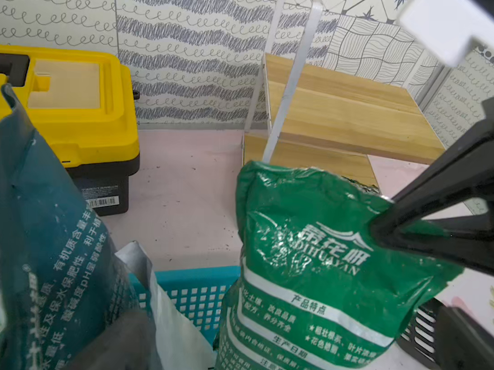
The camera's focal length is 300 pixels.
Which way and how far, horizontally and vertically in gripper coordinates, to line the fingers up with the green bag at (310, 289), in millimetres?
To line the gripper up with the green bag at (310, 289) in its own frame, it should move 10mm to the right and 63mm down.
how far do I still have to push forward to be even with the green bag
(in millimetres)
Depth-wise, along the approach, the green bag lies in front of the fingers by 67mm.
